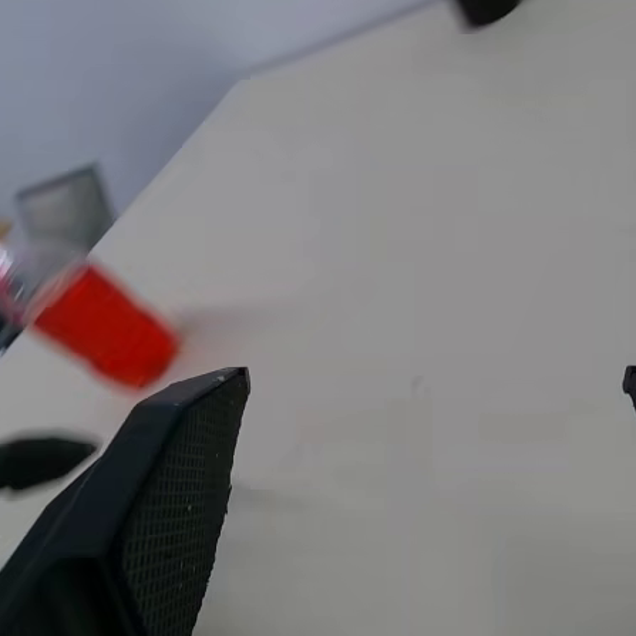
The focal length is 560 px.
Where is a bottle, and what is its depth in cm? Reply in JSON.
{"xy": [50, 290], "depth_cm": 37.4}
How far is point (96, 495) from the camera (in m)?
0.060
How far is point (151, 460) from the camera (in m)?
0.065
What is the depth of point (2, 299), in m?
0.375
